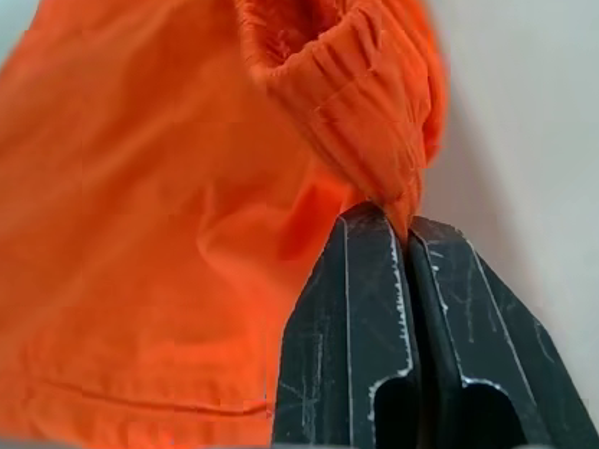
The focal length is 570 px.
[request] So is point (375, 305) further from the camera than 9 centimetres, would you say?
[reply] no
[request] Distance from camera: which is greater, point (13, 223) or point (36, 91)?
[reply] point (36, 91)
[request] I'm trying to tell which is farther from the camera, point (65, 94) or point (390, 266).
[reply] point (65, 94)
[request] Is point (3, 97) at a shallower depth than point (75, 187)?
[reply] no
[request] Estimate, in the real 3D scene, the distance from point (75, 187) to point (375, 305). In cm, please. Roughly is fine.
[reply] about 20 centimetres
